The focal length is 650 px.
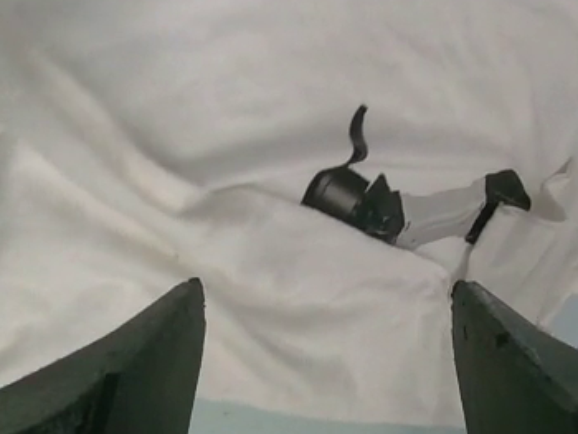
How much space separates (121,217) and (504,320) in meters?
0.174

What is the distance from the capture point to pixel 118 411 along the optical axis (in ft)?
0.304

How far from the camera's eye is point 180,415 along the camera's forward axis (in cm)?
12.8

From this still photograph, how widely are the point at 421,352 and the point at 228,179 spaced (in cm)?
26.9

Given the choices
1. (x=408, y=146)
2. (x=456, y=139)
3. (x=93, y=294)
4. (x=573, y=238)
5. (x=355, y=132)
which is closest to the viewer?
(x=93, y=294)

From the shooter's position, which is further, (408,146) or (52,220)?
(408,146)

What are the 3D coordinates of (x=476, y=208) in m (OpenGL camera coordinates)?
(0.133, 0.006, -0.450)

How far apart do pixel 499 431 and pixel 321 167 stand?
0.220 meters

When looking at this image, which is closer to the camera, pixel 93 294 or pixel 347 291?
pixel 93 294

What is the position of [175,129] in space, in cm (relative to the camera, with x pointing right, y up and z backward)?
(-4.3, 3.4, -25.4)

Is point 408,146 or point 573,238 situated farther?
point 573,238

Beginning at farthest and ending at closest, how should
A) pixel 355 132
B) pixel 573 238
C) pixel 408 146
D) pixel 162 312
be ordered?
pixel 573 238 > pixel 408 146 > pixel 355 132 > pixel 162 312

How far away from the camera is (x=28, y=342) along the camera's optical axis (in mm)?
256

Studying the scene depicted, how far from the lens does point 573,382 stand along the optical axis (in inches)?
3.33

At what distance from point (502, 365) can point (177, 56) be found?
0.587 ft

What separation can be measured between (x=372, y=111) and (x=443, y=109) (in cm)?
6.5

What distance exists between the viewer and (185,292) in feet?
0.451

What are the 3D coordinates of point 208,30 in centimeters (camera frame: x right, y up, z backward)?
(-3.0, 7.1, -24.6)

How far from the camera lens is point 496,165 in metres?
0.444

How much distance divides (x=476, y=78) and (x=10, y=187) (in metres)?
0.273

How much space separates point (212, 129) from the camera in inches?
10.48

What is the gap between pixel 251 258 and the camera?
0.310 meters

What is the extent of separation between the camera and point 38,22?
0.203 metres
